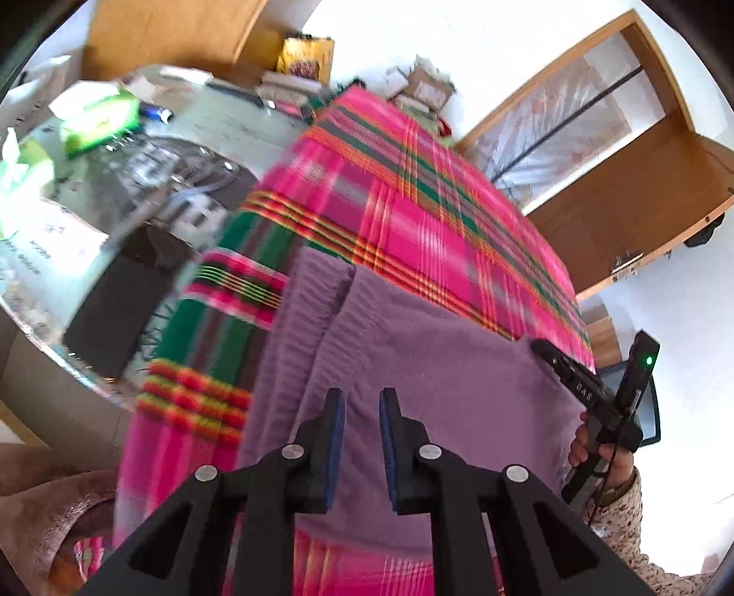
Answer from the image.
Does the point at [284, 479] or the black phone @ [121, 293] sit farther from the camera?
The black phone @ [121, 293]
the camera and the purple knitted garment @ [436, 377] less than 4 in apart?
No
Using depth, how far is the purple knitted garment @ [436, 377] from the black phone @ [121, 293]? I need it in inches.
~11.4 in
